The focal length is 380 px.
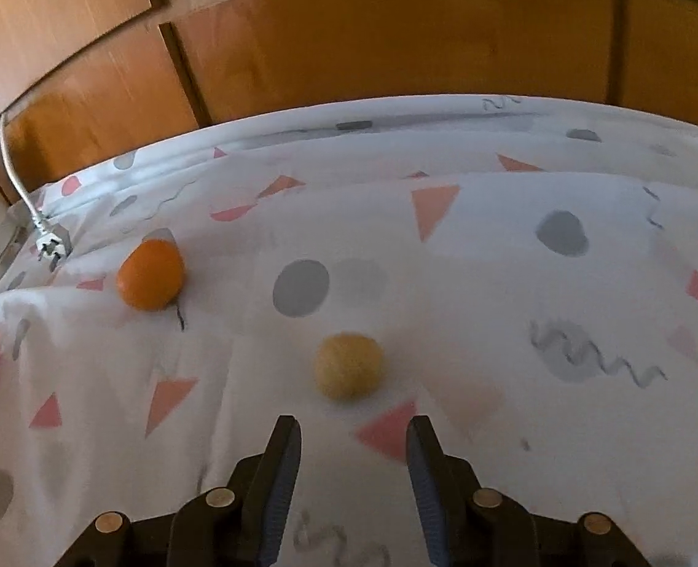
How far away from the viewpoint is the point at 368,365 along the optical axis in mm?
131

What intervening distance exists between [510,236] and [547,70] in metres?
0.20

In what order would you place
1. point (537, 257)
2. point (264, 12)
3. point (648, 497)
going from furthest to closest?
point (264, 12) → point (537, 257) → point (648, 497)

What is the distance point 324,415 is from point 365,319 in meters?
0.05

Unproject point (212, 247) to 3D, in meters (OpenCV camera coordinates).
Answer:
(-0.076, -0.021, 0.203)

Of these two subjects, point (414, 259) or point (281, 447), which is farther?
point (414, 259)

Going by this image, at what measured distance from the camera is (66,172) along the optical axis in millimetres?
353

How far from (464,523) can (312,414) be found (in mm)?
82

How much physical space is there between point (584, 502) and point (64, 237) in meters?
0.39

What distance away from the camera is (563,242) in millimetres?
170

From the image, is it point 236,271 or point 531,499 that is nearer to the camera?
point 531,499

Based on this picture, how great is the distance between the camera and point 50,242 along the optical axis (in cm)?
25.7

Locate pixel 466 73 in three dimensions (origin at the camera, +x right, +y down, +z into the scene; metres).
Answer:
(0.096, -0.178, 0.270)

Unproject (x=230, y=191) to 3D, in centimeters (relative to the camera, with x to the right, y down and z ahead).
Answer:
(-8.4, -6.7, 25.7)

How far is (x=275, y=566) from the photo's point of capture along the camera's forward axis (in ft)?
0.32

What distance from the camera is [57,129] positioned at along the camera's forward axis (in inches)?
12.27

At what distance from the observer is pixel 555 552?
55 millimetres

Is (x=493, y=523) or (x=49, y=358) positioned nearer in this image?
(x=493, y=523)

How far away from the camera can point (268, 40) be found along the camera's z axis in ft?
0.87

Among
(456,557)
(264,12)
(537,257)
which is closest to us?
(456,557)

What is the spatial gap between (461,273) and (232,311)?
0.11 meters

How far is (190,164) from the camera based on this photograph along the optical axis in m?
0.32

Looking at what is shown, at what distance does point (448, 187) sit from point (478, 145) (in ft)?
0.31
